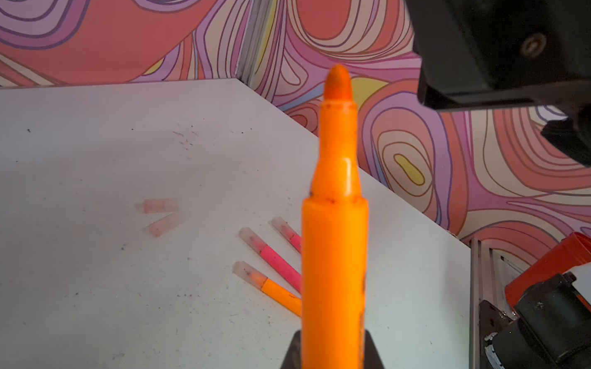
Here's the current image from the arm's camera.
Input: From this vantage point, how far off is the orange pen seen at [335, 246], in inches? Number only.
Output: 2.3
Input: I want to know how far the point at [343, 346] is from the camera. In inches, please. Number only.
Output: 2.4
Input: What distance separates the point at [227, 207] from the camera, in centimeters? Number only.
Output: 40.8
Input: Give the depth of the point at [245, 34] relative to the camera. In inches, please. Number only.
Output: 30.0
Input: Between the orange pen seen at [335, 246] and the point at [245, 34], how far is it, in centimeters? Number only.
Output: 81.2
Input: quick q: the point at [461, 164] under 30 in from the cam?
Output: Yes.
